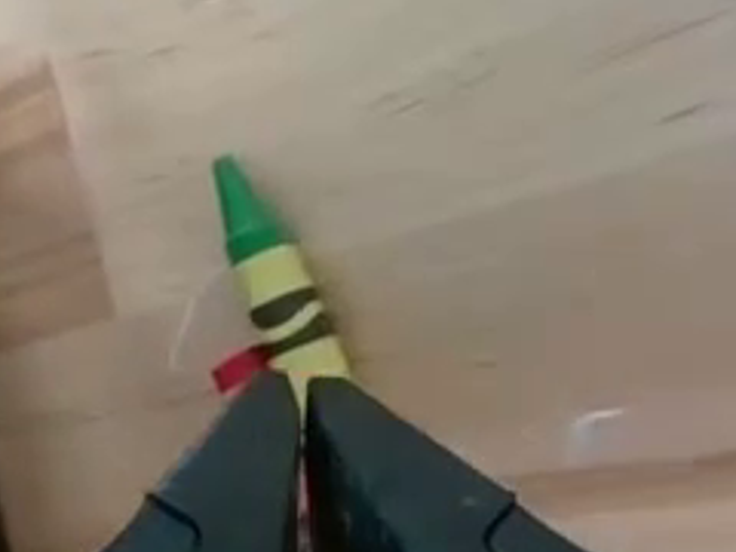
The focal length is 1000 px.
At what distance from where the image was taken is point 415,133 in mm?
116

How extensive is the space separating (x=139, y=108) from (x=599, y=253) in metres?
0.06

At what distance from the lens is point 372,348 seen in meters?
0.12

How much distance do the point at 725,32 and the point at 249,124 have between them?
0.06 meters

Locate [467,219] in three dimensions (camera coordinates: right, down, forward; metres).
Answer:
(0.011, -0.006, 0.115)

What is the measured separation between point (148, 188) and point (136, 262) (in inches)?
0.41

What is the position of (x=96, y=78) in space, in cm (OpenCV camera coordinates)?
(-3.8, -2.8, 13.5)

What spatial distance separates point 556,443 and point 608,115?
0.117 ft

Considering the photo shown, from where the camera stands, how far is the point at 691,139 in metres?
0.10

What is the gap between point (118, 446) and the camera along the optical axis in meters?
0.14

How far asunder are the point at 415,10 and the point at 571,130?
0.02m

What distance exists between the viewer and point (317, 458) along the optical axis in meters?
0.09

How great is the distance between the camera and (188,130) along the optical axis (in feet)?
0.42

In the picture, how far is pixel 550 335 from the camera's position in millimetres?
112

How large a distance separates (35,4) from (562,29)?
7.6 centimetres

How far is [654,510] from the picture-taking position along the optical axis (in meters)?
0.11

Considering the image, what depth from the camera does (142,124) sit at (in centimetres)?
13.2

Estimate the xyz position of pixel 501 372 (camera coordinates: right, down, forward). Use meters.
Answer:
(0.014, 0.011, 0.115)
